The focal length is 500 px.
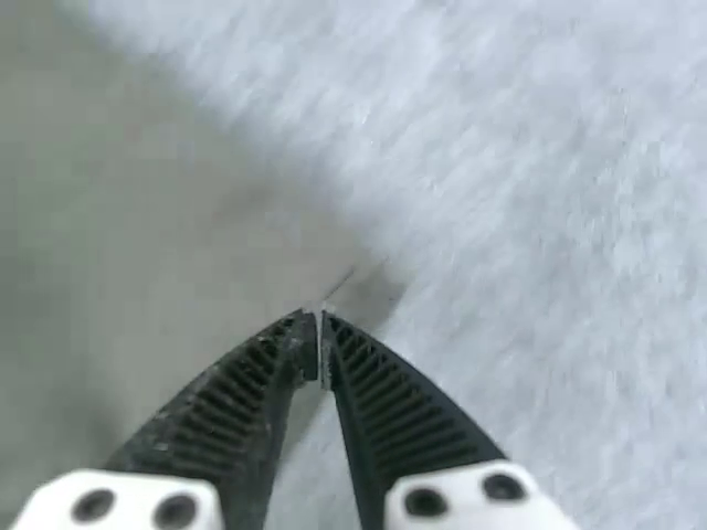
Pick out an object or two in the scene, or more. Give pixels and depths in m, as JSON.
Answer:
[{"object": "olive shirt", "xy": [123, 211], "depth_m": 0.176}]

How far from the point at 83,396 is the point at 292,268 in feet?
0.29

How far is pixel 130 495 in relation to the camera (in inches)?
2.89

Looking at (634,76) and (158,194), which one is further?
(634,76)

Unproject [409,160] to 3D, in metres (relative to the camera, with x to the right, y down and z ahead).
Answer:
(0.025, -0.039, 0.200)

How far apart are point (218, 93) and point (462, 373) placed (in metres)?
0.15

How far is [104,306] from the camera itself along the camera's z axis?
0.588ft

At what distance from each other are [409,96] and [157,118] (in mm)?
93

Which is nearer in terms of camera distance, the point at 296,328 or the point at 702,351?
the point at 296,328

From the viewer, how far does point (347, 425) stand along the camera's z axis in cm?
10.1

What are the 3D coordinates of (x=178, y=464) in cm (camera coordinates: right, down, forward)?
(-2.8, 3.4, 8.2)

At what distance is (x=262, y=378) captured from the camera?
10.8 centimetres

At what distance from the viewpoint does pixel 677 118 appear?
0.756 ft

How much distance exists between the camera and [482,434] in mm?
90

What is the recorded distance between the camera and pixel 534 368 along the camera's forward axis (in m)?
0.24

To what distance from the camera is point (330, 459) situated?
0.21 m

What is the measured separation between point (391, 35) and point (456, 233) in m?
0.08
